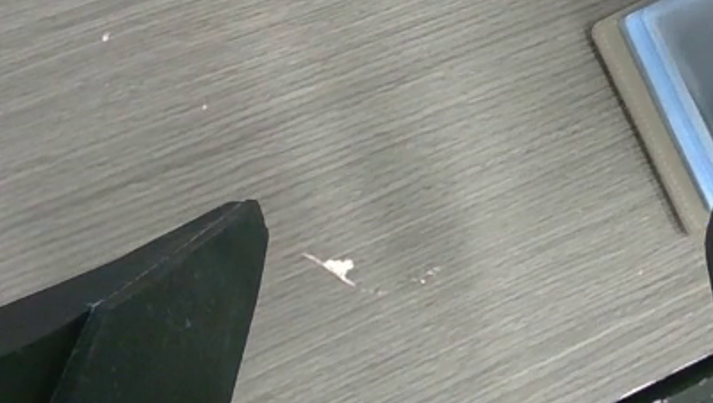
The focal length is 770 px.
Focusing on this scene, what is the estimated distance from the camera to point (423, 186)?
0.32m

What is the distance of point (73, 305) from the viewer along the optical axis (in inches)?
3.95

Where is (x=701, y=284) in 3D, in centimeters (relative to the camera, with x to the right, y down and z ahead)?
(15.3, 3.8, 32.6)

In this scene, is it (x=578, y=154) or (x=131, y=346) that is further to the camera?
(x=578, y=154)

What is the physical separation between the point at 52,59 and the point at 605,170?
22.6 cm

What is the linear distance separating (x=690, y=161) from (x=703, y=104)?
26mm

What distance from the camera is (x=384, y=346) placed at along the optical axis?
1.058 feet

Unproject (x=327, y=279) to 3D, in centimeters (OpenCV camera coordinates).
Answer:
(-1.0, 3.0, 32.1)

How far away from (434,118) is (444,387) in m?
0.11

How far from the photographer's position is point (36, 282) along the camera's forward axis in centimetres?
31.7

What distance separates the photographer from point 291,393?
0.32 metres

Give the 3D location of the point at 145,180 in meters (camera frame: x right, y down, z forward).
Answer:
(-0.079, -0.009, 0.317)

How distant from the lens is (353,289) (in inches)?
12.65

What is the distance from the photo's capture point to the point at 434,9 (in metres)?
0.32

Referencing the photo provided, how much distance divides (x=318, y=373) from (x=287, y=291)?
0.04m

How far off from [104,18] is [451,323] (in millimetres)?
183

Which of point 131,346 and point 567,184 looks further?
point 567,184

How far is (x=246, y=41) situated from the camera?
0.32 meters

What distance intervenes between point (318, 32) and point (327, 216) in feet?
0.24

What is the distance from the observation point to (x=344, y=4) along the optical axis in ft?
1.04
